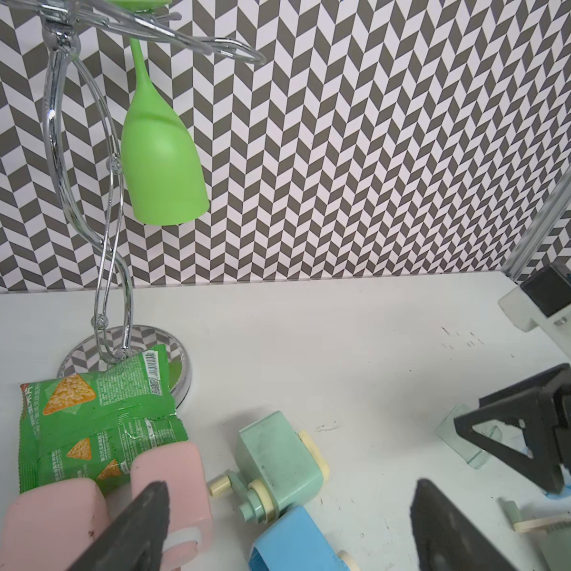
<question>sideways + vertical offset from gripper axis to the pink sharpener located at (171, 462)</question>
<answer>Left 82 mm, down 132 mm.</answer>
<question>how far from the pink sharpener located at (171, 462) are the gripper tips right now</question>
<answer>192 mm.</answer>
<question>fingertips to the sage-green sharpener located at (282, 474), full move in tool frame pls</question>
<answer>Right 7 mm, down 177 mm, forward 138 mm.</answer>
